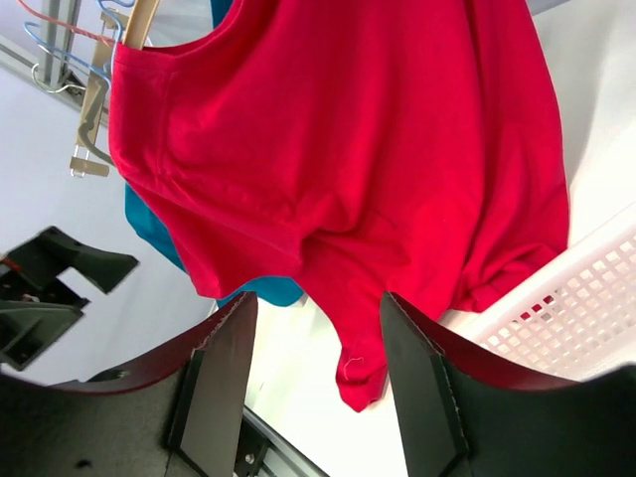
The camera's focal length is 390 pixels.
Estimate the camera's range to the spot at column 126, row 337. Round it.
Approximately 82 cm
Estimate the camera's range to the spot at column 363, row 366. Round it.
Approximately 48 cm
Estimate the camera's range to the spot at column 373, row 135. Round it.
Approximately 40 cm
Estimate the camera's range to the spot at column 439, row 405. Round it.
Approximately 7 cm
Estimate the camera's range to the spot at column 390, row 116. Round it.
Approximately 40 cm
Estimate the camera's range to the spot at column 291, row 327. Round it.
Approximately 68 cm
